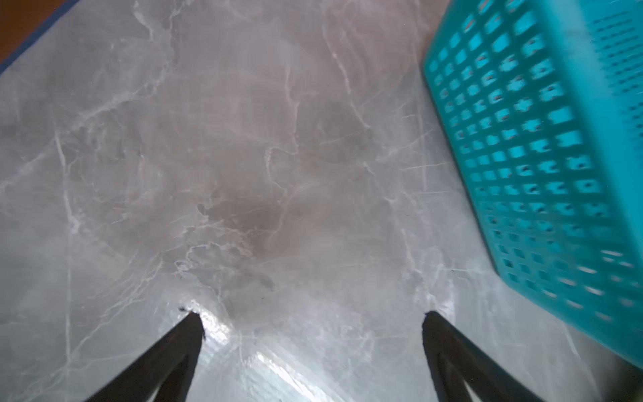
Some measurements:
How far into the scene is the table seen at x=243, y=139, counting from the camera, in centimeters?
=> Its depth is about 16.1 cm.
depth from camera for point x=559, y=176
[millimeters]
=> Point x=559, y=176 sits about 114 mm away.
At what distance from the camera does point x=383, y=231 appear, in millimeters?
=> About 174 mm from the camera.
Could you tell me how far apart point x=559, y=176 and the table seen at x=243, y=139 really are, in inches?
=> Straight line: 7.2 in.
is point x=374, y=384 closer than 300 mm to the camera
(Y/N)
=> Y
